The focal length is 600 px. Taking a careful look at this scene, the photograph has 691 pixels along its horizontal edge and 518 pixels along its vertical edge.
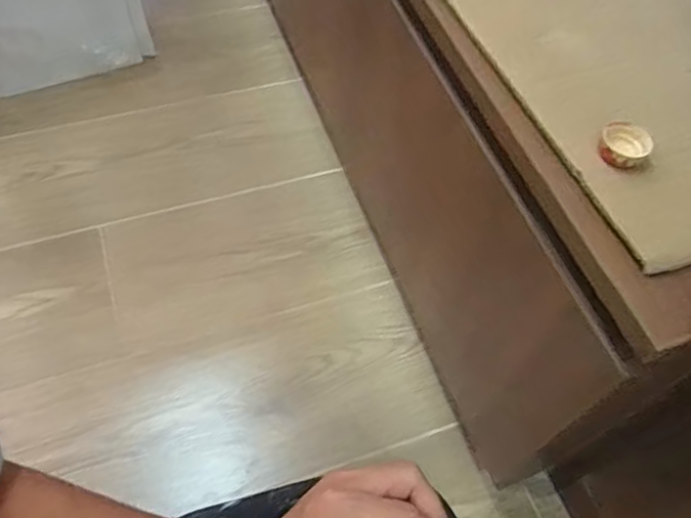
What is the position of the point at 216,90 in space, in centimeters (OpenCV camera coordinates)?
(-20.6, -26.9, 95.9)

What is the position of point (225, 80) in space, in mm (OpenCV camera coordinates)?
(-194, -289, 972)

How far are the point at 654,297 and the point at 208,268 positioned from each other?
57.1 cm

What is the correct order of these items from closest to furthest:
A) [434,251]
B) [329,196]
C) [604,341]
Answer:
[604,341] → [434,251] → [329,196]

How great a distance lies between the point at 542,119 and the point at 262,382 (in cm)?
45.0

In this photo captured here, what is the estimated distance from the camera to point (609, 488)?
62.7 cm

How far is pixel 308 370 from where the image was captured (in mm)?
714

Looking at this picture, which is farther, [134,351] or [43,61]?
[43,61]

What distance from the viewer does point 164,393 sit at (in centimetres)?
69.3

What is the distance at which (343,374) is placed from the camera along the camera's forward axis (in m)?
0.714

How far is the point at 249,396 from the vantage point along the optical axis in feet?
2.281

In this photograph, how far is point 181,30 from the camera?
1.033 metres

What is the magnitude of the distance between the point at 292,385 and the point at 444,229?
0.262 meters

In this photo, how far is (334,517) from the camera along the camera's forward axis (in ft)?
1.132

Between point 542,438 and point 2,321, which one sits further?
point 2,321

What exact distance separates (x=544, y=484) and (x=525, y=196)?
39.5cm

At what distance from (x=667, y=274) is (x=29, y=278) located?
718mm

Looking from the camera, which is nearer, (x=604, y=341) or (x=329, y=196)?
(x=604, y=341)

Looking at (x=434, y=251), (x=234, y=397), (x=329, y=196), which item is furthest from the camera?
(x=329, y=196)

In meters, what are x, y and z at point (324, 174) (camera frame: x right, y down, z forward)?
(-0.031, -0.123, 0.874)

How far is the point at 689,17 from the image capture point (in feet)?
1.530

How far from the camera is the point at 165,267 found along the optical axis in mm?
781

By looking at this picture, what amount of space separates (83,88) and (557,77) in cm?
76.4
